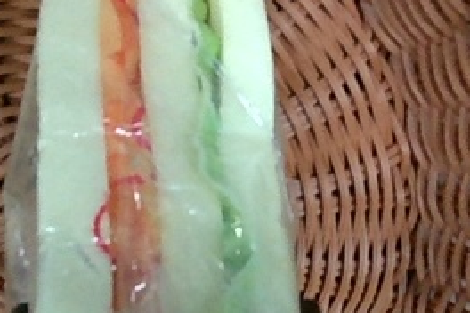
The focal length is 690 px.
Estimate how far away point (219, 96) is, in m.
0.142
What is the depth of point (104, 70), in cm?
13.9
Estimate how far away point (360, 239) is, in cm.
20.5
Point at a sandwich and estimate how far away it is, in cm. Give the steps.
Position in the image: (166, 292)
Edge pixels: (38, 217), (289, 222)
Span in the image = sqrt((289 - 38)^2 + (222 - 217)^2) = 251 px
Real span: about 4.8 cm
Distance = focal length * real span / span in the image = 690 * 4.8 / 251 = 13.2 cm
